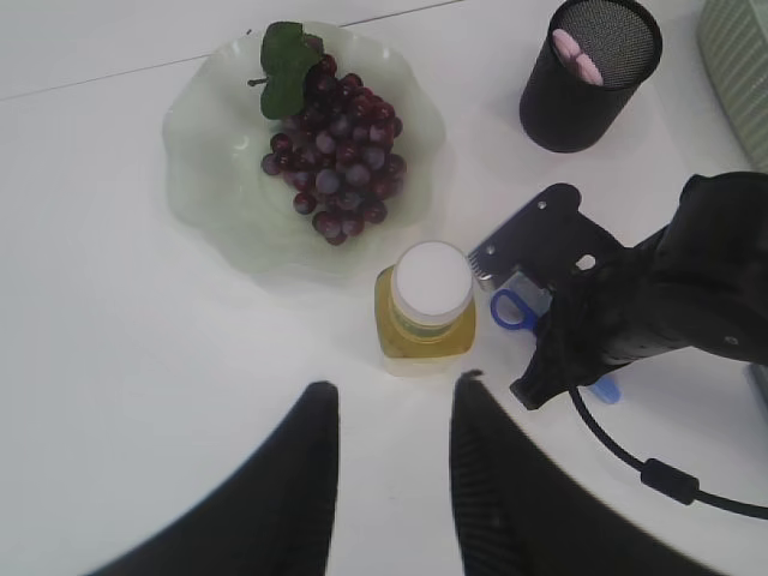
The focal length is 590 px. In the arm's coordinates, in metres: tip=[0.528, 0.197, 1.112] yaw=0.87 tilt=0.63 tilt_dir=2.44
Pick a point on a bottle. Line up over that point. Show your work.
Bottle: at (429, 300)
Spot straight below the gripper: (386, 425)
Offset right in the image ≈ 0.018 m
Offset up in the image ≈ 0.057 m
Image right, in the arm's axes = (cos(yaw), sin(yaw)) = (cos(0.87), sin(0.87)) = (0.645, 0.764)
Image up, in the arm's axes = (-sin(yaw), cos(yaw)) = (-0.764, 0.645)
Move = offset right × image right + offset up × image up = 0.018 × (0.645, 0.764) + 0.057 × (-0.764, 0.645) = (-0.032, 0.051) m
New position = tip + move = (0.528, 0.197) + (-0.032, 0.051) = (0.496, 0.248) m
Distance to move = √((-0.032)² + 0.051²) = 0.060 m
Lined up already (within 0.02 m)? 0.060 ≥ 0.02, so no
